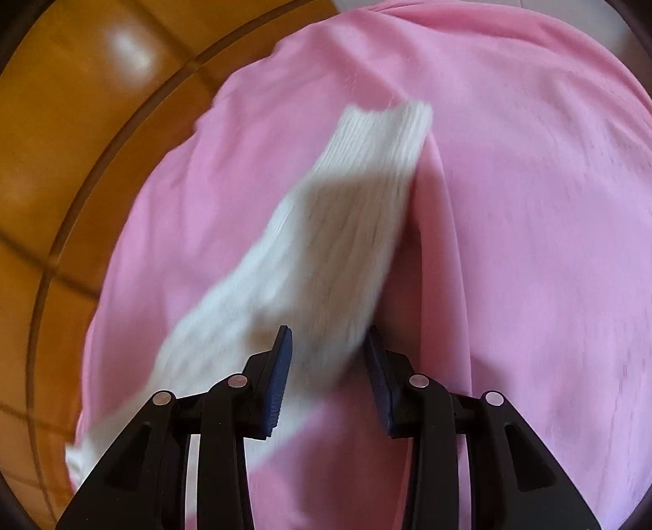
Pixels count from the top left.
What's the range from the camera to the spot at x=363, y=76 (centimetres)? Around 16.7 centimetres.
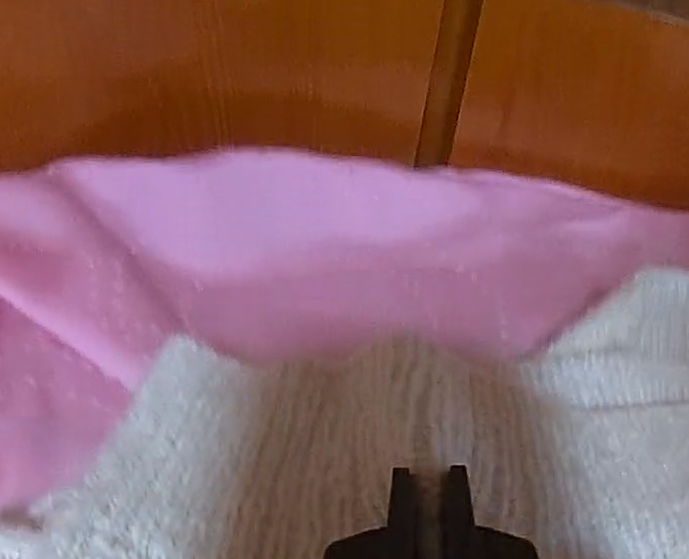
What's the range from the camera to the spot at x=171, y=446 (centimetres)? Around 15.2 centimetres.
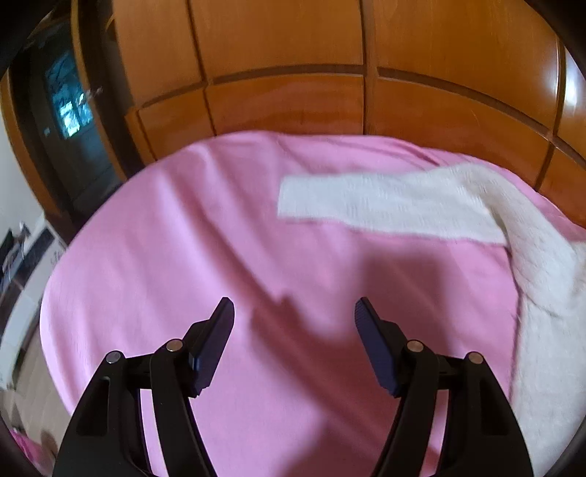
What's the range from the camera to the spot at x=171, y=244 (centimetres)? Around 21.6 centimetres.
